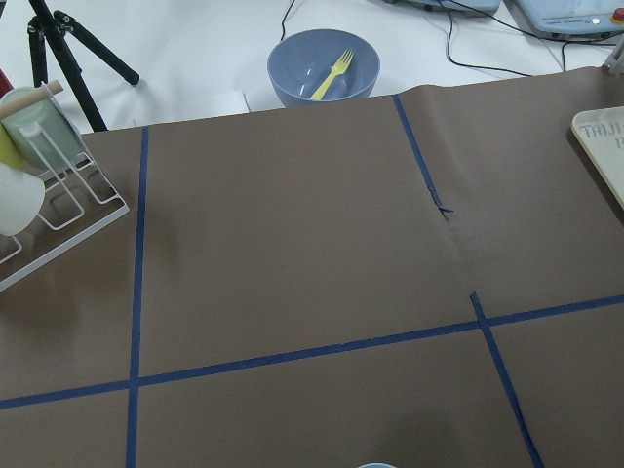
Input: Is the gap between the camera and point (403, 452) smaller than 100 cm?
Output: yep
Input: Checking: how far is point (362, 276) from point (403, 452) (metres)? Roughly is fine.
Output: 0.20 m
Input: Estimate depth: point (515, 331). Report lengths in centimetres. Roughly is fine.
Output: 52 cm
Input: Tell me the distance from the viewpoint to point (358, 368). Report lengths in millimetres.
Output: 503 mm
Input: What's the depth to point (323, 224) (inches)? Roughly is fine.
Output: 24 in
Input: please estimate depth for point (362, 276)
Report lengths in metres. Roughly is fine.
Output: 0.56 m
